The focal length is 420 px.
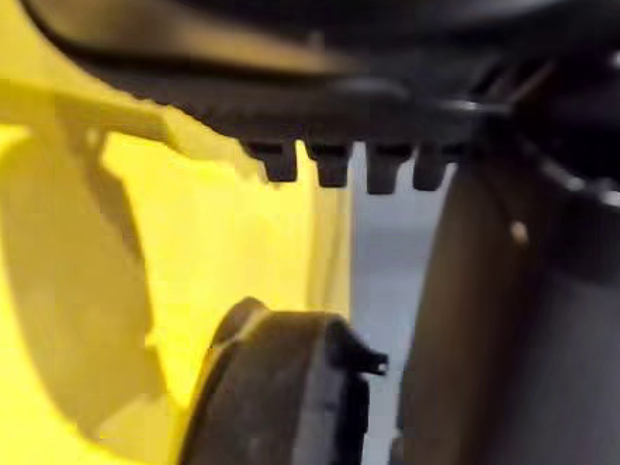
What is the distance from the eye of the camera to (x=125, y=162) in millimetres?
121

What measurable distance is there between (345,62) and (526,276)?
31 millimetres

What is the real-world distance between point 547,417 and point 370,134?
0.045 meters

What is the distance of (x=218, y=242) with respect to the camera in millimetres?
176

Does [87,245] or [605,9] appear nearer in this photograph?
[605,9]

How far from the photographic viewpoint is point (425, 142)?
2.60 inches

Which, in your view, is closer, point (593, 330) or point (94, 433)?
point (593, 330)

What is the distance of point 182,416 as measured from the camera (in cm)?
14.2

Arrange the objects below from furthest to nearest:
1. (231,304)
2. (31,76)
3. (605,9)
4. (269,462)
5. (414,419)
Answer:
1. (231,304)
2. (269,462)
3. (31,76)
4. (414,419)
5. (605,9)

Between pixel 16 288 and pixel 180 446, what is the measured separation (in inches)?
3.18

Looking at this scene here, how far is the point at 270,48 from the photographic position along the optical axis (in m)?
0.048

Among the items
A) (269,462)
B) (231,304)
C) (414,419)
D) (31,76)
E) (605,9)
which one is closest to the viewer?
(605,9)

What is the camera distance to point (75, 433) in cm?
9.9

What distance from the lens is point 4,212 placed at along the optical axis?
0.086 metres

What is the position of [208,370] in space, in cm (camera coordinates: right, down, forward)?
(-3.8, 5.3, 16.1)

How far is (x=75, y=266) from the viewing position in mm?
102

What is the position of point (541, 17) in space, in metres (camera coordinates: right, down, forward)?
(0.023, -0.021, 0.042)

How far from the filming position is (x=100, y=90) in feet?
0.370

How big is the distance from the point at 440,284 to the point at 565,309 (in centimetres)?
2.2

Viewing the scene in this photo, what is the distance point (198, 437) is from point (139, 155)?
0.093 m

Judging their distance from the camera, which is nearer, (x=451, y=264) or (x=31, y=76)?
(x=451, y=264)

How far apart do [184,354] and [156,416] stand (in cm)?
2.2

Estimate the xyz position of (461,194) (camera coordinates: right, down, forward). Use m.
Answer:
(0.022, -0.005, 0.060)
